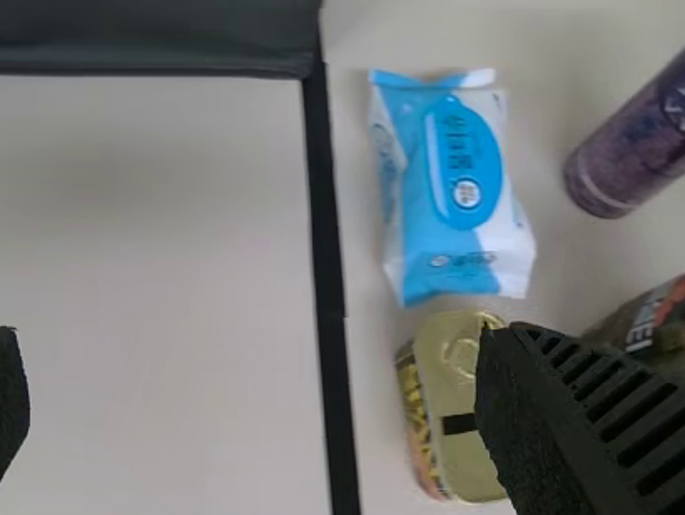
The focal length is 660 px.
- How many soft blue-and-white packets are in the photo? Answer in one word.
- One
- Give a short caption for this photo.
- Packet and cans on a pale surface
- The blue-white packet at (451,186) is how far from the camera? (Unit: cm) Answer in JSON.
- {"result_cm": 37.9}
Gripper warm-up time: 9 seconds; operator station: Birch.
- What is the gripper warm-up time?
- 9 seconds
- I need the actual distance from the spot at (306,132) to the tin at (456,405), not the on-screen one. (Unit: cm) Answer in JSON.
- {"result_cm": 20.4}
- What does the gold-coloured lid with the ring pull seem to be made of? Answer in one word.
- Metal
